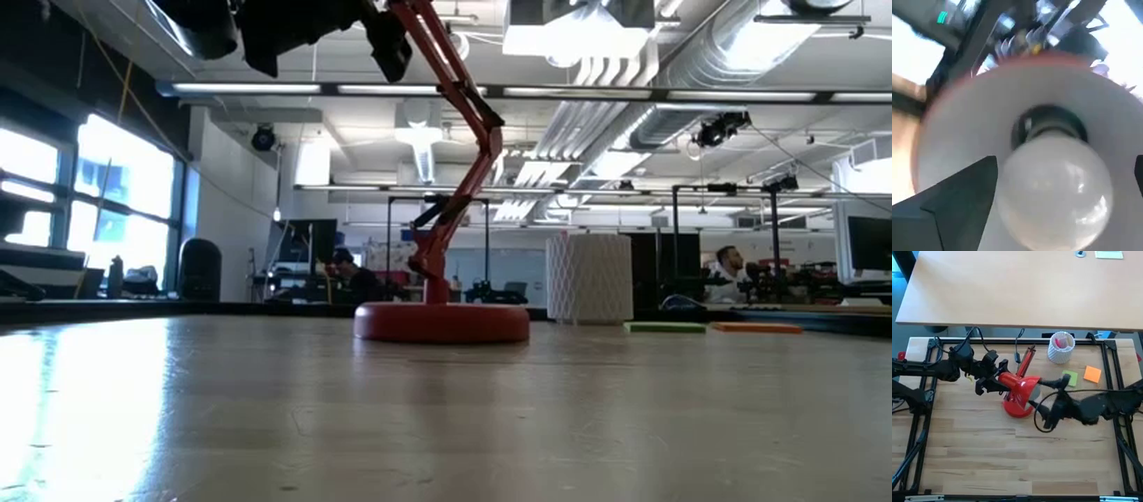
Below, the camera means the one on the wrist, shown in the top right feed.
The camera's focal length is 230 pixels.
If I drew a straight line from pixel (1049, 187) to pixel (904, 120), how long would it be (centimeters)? 54.8 cm
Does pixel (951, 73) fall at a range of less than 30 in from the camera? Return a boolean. true
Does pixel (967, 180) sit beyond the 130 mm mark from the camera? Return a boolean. false
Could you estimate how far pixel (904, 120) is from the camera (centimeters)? 58.1 cm
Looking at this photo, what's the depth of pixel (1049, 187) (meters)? 0.116 m
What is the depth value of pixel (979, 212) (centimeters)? 8.8 cm
